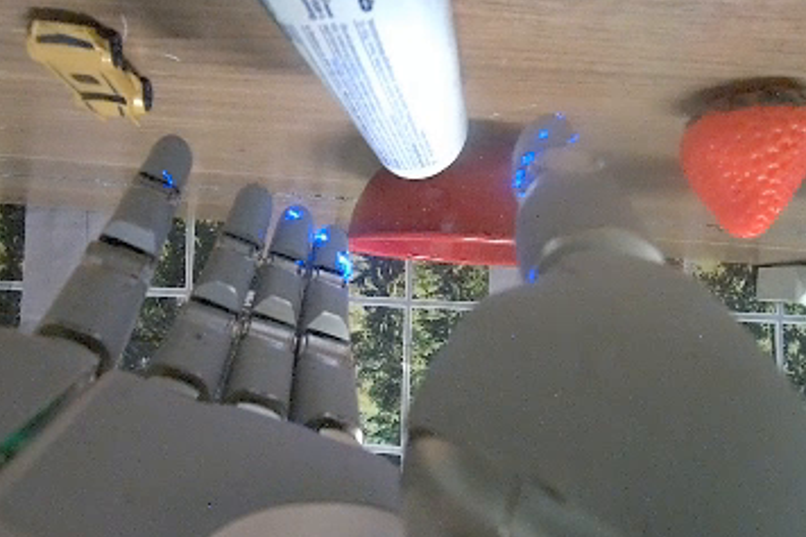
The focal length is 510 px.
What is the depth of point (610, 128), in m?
0.24
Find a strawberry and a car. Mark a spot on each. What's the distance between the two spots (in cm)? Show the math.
Strawberry: pixel (746, 148), depth ≈ 18.3 cm
Car: pixel (73, 46), depth ≈ 18.2 cm
Gap in the image plane ≈ 24.4 cm
Depth gap = 18.3 − 18.2 = 0.1 cm
Total distance = √(gap in the image plane² + depth gap²) = √(24.4² + 0.1²) = 24.4 cm
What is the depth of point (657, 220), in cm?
44.6
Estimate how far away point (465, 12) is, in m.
0.16
